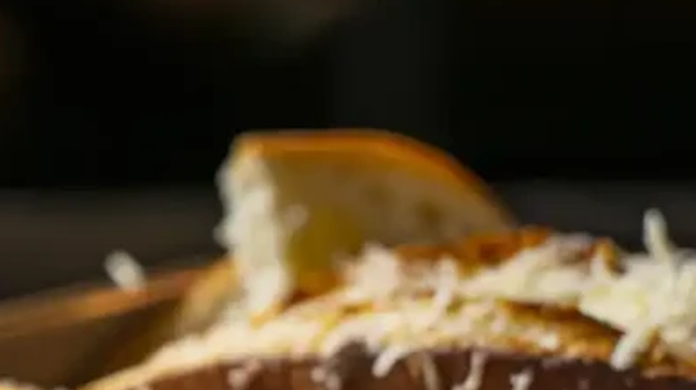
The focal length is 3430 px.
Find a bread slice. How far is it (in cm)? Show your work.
Pixel: (338, 204)
Edge pixels: (216, 230), (483, 186)
Size in the image = sqrt((483 - 216)^2 + (230 - 186)^2) = 271 px
Actual size ≈ 6.2 cm
Distance from the camera = focal length * actual size / size in the image = 3430 * 6.2 / 271 = 78.5 cm
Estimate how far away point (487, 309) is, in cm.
69.5
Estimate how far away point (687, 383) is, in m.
0.651
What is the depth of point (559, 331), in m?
0.683
